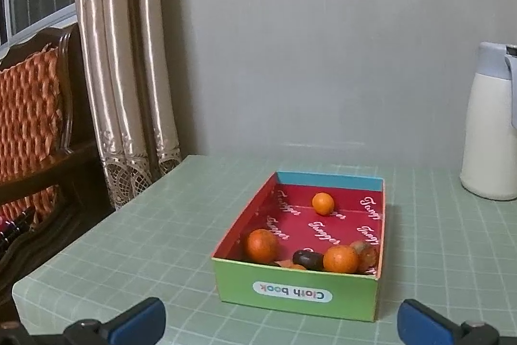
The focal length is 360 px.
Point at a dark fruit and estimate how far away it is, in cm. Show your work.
Location: (308, 260)
Opposite edges: (292, 254), (322, 264)
Size in the image = √((322 - 292)² + (264 - 254)²) = 32 px
Physical size ≈ 3.5 cm
Distance from the camera = focal length × physical size / size in the image = 360 × 3.5 / 32 = 39.4 cm
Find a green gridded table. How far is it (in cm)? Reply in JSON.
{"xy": [461, 256], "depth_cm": 41.1}
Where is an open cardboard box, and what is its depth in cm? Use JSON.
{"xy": [300, 297], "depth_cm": 33.2}
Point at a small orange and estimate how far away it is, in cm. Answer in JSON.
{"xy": [322, 202], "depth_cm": 50.7}
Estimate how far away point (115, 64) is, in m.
0.66
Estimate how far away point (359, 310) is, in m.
0.32
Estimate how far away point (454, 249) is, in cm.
42.7
